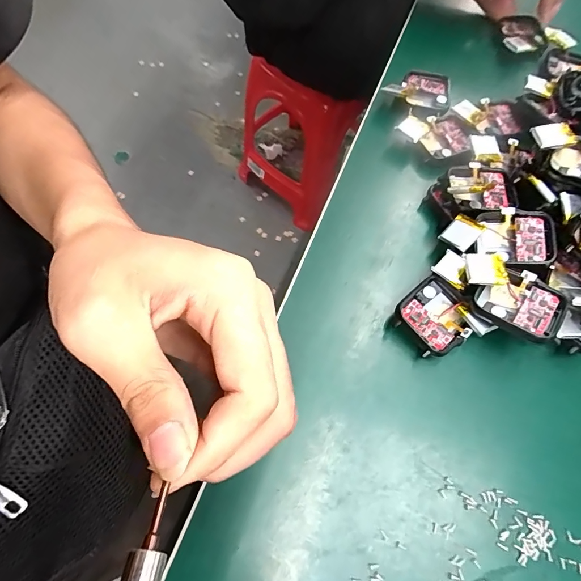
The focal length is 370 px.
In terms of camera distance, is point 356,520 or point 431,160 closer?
point 356,520

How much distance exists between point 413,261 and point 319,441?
12.6 centimetres

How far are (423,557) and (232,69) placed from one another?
1.442 metres

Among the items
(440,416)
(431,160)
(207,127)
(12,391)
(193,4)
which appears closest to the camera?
(440,416)

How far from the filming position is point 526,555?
17.3cm

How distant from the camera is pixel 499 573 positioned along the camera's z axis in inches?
6.70

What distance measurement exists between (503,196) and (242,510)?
0.241 metres

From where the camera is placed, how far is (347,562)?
170 millimetres

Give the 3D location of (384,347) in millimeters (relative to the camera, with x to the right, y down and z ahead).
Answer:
(54, 33, 214)

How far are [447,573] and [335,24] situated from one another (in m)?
0.741

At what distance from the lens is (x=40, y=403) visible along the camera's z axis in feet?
0.757

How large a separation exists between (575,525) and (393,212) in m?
0.196

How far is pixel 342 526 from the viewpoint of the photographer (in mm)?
176

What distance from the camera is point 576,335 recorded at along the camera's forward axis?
0.203 m

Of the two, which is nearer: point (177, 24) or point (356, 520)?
point (356, 520)

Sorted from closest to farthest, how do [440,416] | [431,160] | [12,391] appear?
[440,416]
[12,391]
[431,160]

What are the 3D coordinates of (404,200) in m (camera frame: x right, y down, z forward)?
(0.080, -0.063, 0.261)

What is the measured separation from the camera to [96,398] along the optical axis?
0.253 meters

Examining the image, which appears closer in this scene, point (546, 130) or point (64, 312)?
point (64, 312)

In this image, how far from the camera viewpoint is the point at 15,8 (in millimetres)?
228

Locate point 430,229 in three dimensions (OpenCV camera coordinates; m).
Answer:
(0.093, -0.040, 0.248)

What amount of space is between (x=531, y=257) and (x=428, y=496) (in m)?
0.145

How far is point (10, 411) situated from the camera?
0.727ft
